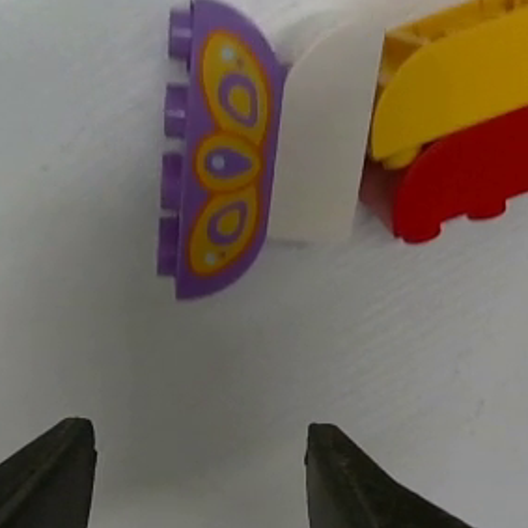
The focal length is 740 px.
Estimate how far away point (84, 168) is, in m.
0.183
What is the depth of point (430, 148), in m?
0.157
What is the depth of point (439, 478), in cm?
23.6
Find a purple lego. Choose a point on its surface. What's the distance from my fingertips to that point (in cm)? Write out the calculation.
Where the fingertips would meet: at (196, 440), depth ≈ 14.9 cm
Purple lego: at (222, 112), depth ≈ 14.9 cm
Forward = object depth − fingertip depth = 14.9 − 14.9 = 0.0 cm
Right of the fingertips ≈ 0.5 cm
Down from the fingertips ≈ -6.7 cm
Total distance = √(forward² + right² + down²) = √(0.0² + 0.5² + (-6.7)²) = 6.7 cm
